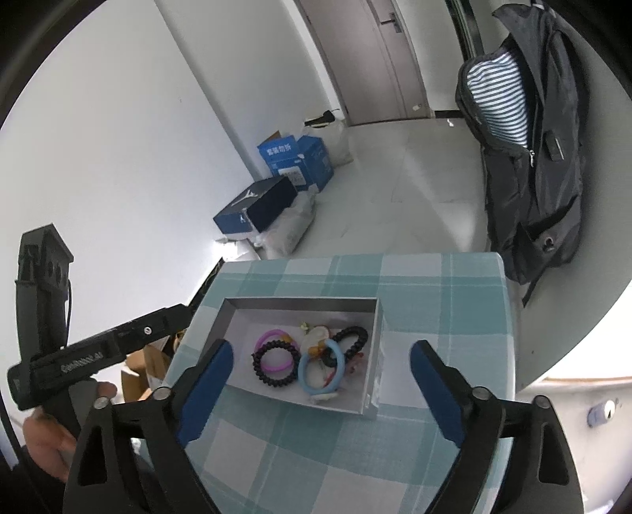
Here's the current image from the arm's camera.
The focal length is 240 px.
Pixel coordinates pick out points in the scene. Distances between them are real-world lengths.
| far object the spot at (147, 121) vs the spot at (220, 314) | The spot at (147, 121). |
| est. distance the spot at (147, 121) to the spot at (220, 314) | 1026 millimeters. |
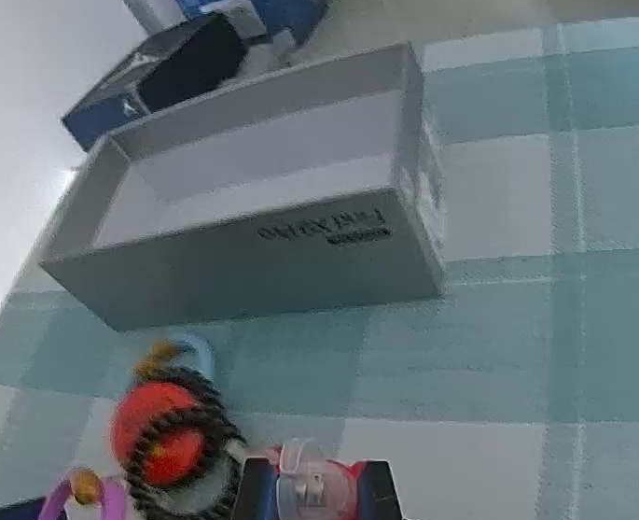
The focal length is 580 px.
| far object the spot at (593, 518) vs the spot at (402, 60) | The spot at (402, 60). |
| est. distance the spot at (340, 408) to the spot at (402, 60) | 154 millimeters. |
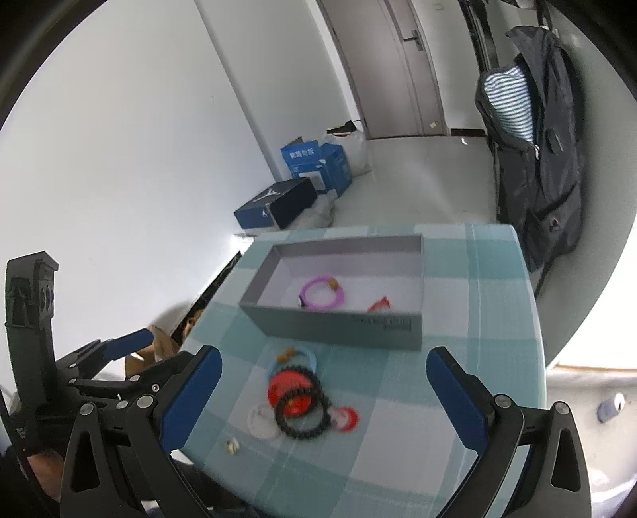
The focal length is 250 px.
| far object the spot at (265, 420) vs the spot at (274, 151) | The spot at (274, 151). |
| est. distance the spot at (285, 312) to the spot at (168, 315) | 944 millimeters. |
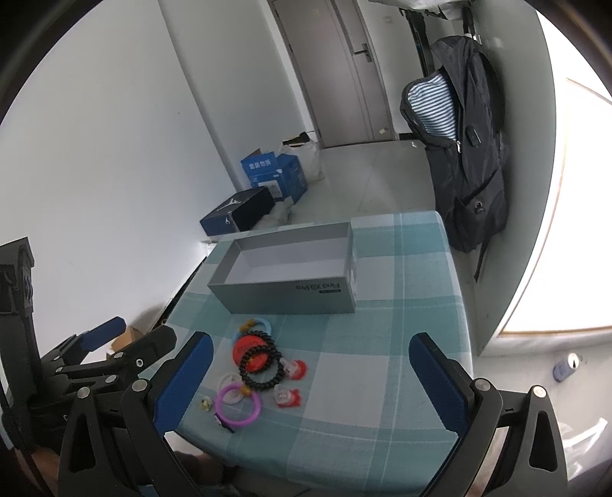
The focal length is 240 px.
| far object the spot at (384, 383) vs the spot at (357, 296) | The spot at (357, 296). |
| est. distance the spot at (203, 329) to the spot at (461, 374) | 336 millimeters. |
